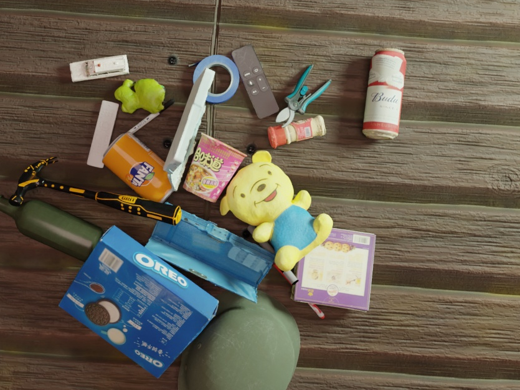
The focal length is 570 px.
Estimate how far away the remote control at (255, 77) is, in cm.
113.1
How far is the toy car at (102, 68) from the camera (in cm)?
111.0
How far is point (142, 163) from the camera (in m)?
1.042
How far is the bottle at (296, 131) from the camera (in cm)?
111.1
